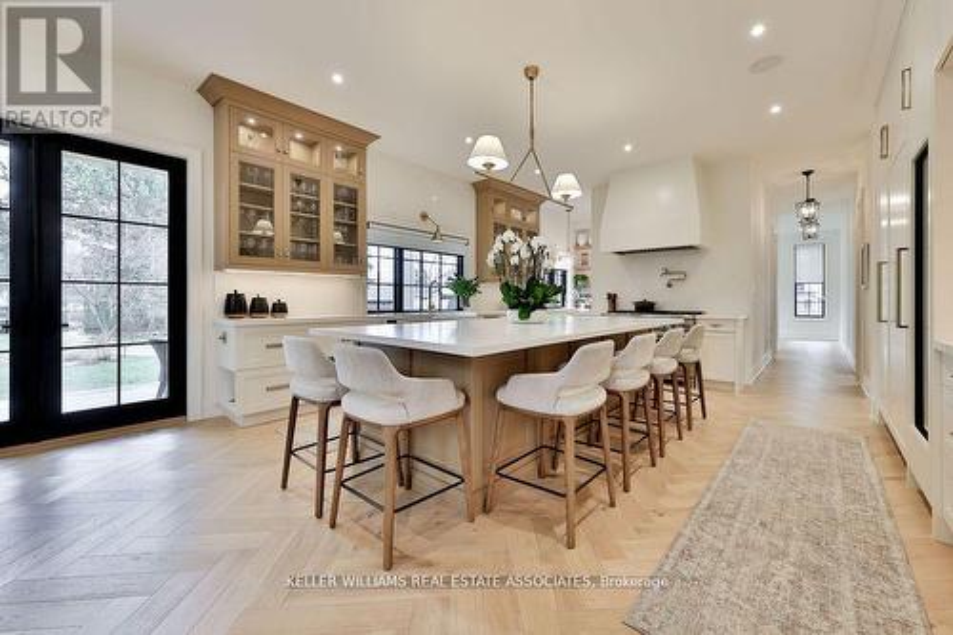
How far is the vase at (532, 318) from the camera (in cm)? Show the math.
Edges: (506, 317), (549, 317)
Real size: about 30.6 cm
Apparent size = 549 - 506 = 43 px
Focal length: about 420 px
Distance = focal length * real size / apparent size = 420 * 30.6 / 43 = 298.9 cm
